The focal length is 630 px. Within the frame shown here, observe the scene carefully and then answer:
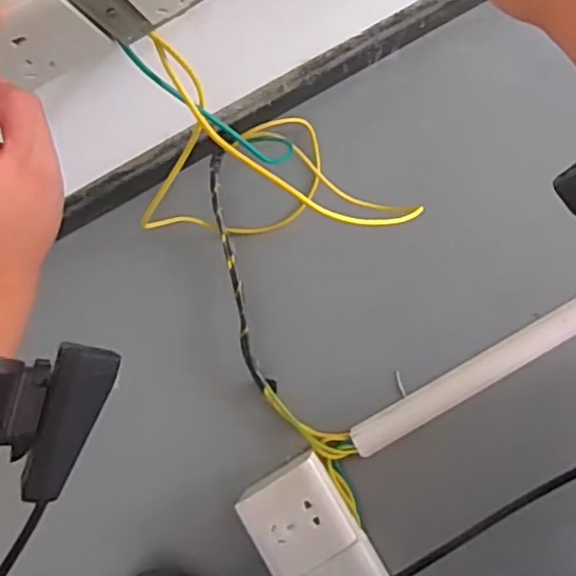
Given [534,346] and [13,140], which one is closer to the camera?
[13,140]

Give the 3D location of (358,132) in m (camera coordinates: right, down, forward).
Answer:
(0.079, -0.175, 0.673)

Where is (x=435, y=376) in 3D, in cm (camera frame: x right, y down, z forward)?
(15.8, 8.6, 67.9)

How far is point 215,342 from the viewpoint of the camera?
692mm

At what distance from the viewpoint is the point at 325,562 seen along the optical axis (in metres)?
0.656

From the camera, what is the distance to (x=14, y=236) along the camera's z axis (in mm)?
295

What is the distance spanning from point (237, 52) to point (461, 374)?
0.405 m

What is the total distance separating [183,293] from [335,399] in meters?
0.196

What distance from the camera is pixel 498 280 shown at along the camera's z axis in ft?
2.183

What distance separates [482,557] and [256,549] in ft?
0.798

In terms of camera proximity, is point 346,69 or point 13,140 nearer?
point 13,140

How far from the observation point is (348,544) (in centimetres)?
65.1

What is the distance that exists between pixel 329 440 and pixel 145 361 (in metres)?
0.232

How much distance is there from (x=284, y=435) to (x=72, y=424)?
0.390 m

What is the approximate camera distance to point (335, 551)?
0.649 meters

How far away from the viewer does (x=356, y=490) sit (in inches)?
27.17

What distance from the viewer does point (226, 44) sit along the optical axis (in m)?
0.591

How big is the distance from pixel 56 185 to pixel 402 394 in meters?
0.469

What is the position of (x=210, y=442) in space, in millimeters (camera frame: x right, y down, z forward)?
(-76, 151, 705)

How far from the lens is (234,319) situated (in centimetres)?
68.5
